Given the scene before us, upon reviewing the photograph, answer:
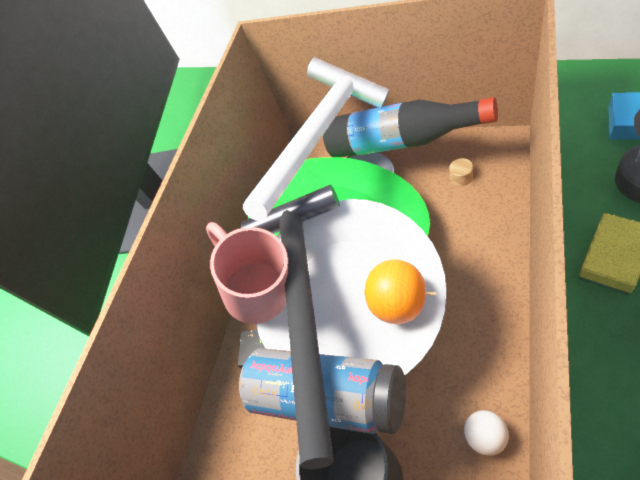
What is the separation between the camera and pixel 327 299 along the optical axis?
51.6 cm

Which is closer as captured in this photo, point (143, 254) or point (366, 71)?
point (143, 254)

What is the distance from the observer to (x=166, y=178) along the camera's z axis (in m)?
0.531

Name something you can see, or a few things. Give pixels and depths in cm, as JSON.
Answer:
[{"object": "cylinder", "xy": [461, 172], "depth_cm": 66.2}, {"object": "jar", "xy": [345, 385], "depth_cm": 40.0}]

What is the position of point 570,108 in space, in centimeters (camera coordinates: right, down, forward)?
(37.2, -19.5, 70.5)

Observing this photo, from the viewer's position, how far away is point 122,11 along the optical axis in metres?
0.764

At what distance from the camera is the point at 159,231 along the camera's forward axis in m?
0.519

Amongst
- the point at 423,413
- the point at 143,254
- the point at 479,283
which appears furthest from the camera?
the point at 479,283

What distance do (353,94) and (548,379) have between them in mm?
426

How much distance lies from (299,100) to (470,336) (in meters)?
0.446

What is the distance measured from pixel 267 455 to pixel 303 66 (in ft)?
1.740

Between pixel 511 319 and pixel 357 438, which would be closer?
pixel 357 438

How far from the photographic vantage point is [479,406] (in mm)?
521

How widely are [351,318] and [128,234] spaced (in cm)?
47.6

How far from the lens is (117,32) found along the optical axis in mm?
746

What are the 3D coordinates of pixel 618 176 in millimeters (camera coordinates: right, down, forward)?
(379, -81, 604)

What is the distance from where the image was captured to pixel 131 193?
28.99 inches

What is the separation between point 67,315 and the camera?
1.931 feet
